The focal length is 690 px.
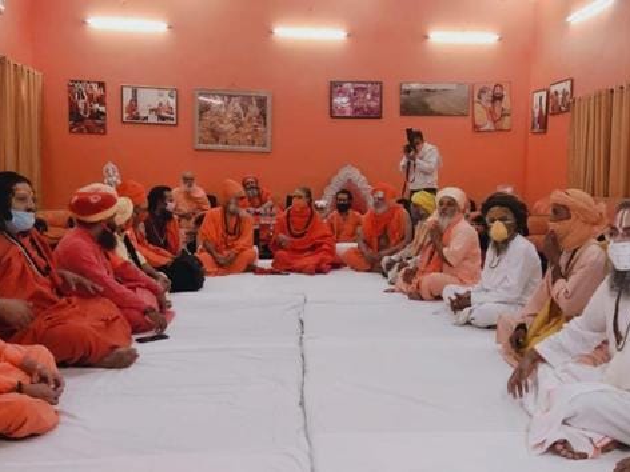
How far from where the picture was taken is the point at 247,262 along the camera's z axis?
6.82 meters

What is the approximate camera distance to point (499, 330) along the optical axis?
12.0 ft

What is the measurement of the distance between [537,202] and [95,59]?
6.23 meters

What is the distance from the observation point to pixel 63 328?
10.7 feet

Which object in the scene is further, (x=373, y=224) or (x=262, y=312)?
(x=373, y=224)

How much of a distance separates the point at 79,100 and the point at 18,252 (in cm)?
664

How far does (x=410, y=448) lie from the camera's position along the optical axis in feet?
7.63

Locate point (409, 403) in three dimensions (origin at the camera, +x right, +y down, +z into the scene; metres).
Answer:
(0.38, 0.68, 2.78)

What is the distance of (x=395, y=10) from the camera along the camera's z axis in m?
9.66

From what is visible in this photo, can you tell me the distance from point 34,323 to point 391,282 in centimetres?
339

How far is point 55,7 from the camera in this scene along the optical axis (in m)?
9.34

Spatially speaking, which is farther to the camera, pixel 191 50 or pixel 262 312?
pixel 191 50

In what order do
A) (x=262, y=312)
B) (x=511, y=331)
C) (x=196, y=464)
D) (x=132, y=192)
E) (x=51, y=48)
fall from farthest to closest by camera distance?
1. (x=51, y=48)
2. (x=132, y=192)
3. (x=262, y=312)
4. (x=511, y=331)
5. (x=196, y=464)

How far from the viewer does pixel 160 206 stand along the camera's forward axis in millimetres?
6067

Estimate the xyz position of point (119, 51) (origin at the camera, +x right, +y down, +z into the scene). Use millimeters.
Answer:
(-2634, -2497, 9464)

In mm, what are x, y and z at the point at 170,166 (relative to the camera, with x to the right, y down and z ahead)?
(-1996, -969, 9649)

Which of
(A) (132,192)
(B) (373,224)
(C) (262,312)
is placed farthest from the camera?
(B) (373,224)

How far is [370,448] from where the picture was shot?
7.63ft

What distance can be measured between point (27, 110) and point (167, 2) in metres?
2.37

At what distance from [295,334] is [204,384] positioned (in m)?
1.02

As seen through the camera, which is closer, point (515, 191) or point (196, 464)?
point (196, 464)

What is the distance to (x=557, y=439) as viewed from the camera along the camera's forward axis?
7.41ft

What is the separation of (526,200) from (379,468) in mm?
8514
